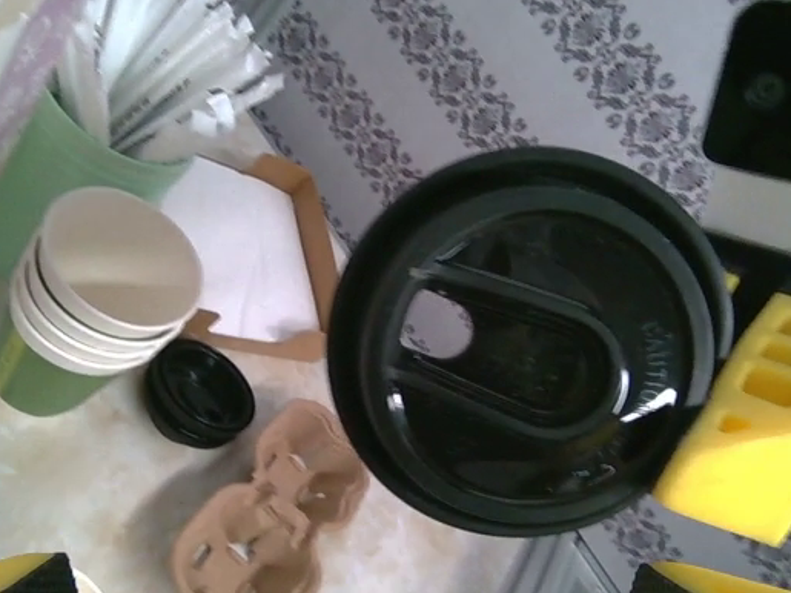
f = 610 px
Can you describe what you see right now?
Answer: I see a black plastic cup lid held up close by my gripper, above a light tabletop with stacked paper cups, small black cups, a cardboard drink carrier, a shallow cardboard box, and a green container of wrapped straws, with patterned grey wallpaper behind.
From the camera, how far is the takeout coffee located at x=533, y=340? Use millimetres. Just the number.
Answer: 127
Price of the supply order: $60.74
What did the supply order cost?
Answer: The supply order cost $60.74.
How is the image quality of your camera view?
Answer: The view is bright enough to make things out, but it is a bit soft and grainy.
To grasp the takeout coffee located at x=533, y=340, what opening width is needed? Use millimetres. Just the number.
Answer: 77
